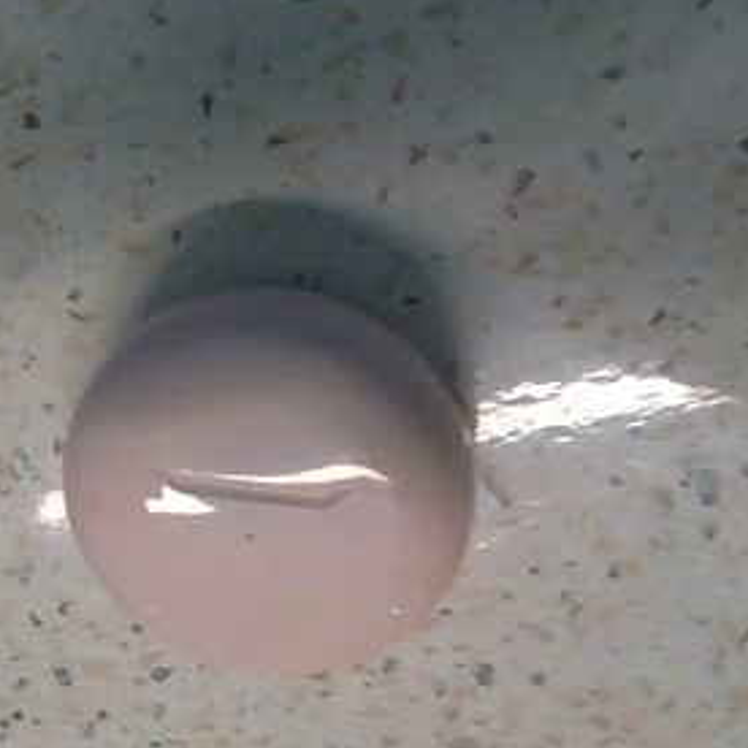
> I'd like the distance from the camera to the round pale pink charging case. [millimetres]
117
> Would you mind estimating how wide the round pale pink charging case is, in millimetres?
48
